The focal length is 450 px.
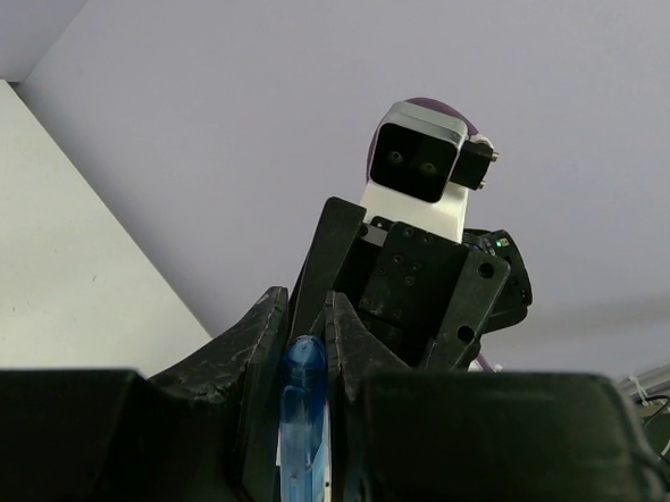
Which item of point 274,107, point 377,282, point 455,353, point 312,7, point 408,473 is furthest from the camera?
point 274,107

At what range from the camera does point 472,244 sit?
0.980ft

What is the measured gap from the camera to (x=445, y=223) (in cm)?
24.2

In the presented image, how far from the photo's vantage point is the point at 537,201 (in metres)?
0.65

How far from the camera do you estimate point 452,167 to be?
227 mm

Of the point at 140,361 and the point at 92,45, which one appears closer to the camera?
the point at 140,361

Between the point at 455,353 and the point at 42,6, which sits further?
the point at 42,6

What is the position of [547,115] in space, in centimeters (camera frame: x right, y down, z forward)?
(29.2, -18.6, 61.5)

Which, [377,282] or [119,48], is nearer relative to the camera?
[377,282]

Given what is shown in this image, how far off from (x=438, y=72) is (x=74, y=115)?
2.031ft

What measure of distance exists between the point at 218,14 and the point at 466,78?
381 mm

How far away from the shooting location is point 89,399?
0.107 ft

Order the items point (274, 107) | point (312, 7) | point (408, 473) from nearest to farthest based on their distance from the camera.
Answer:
point (408, 473) → point (312, 7) → point (274, 107)

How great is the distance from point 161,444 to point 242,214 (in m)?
0.73

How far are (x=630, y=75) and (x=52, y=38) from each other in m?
0.87

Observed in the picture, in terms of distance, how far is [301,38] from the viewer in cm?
65.2

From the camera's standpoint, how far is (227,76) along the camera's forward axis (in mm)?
691

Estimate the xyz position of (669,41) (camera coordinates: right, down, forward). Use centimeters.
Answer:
(41.7, -26.1, 56.1)

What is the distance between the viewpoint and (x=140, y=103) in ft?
2.41

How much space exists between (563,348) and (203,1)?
2.537 ft

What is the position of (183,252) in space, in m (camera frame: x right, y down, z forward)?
(-0.274, 0.003, 0.800)

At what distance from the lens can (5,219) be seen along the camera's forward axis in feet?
1.91

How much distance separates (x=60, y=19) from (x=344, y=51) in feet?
1.52
